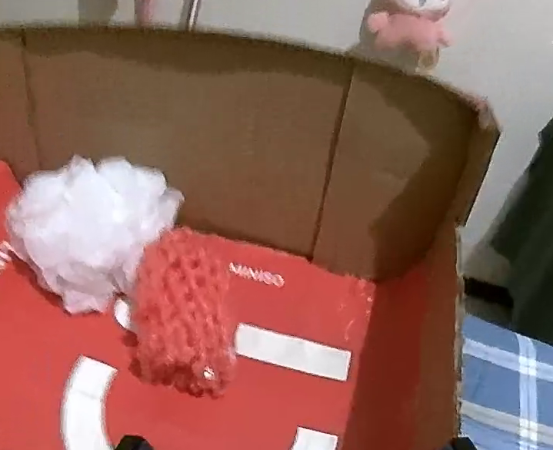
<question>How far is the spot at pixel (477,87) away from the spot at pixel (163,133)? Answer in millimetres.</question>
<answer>Roughly 987 millimetres.</answer>
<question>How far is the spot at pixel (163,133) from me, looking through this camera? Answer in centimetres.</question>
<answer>Roughly 28.4 centimetres.</answer>
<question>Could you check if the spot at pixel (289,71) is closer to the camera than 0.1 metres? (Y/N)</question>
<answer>N.</answer>
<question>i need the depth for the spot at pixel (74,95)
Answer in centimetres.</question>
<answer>Roughly 28.3 centimetres.</answer>
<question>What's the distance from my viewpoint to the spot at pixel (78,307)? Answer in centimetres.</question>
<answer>Roughly 24.6 centimetres.</answer>
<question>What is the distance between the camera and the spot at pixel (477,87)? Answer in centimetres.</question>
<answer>Roughly 105.3 centimetres.</answer>
